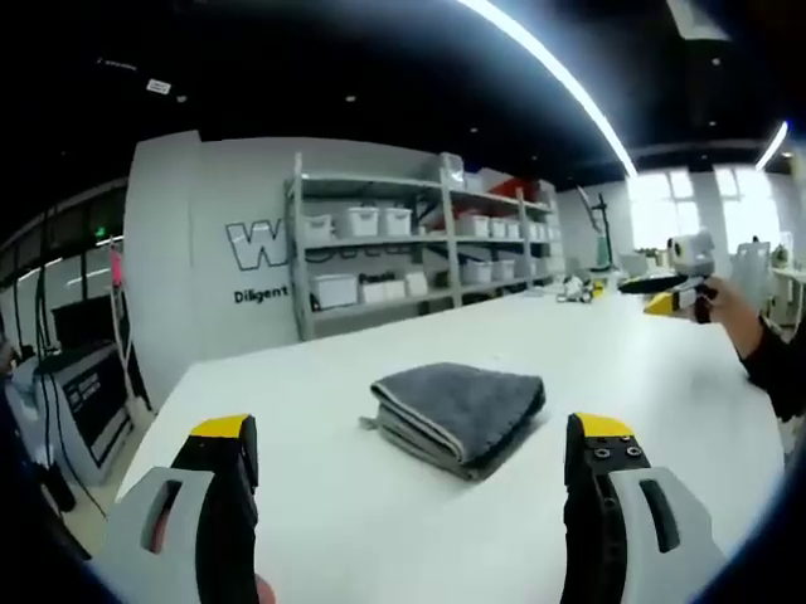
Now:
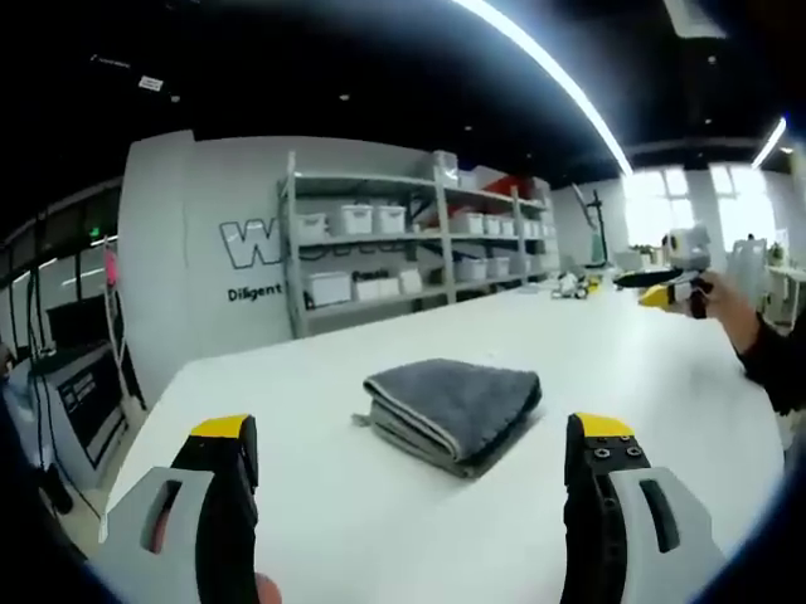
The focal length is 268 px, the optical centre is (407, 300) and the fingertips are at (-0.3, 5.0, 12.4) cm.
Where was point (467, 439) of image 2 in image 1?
[471, 442]
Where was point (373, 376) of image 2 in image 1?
[380, 380]
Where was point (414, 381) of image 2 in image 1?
[421, 385]
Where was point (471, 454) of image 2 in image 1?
[475, 457]
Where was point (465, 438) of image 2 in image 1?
[469, 441]
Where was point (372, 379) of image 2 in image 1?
[379, 383]
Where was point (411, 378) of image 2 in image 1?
[417, 381]
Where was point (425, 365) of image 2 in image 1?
[431, 369]
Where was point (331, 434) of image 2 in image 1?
[337, 436]
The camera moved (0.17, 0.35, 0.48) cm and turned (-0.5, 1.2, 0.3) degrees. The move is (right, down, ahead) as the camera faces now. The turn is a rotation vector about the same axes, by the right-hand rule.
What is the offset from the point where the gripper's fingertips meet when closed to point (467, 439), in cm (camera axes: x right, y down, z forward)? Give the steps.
Same point in image 1: (471, 442)
Lens distortion: too large to triangulate
Depth ≈ 22.3 cm
Right of the camera ≈ 5.6 cm
Down from the camera ≈ 13.0 cm
Offset = (right, down, depth) - fingertips = (5.6, 13.0, 22.3) - (-0.3, 5.0, 12.4) = (5.9, 8.0, 9.9) cm
Between the fingers? no
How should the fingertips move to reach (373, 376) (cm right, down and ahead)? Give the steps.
Same point in image 1: (380, 380)
Lens distortion: small
Corrected for the turn = (380, 380) rotated by (0.5, -1.2, -0.3) degrees = (375, 378)
Parallax in x = 375 - 373 = 2 px, too small to triangulate
Depth ≈ 35.2 cm
Right of the camera ≈ -4.6 cm
Down from the camera ≈ 10.4 cm
Offset = (right, down, depth) - fingertips = (-4.6, 10.4, 35.2) - (-0.3, 5.0, 12.4) = (-4.3, 5.4, 22.8) cm
Between the fingers? no
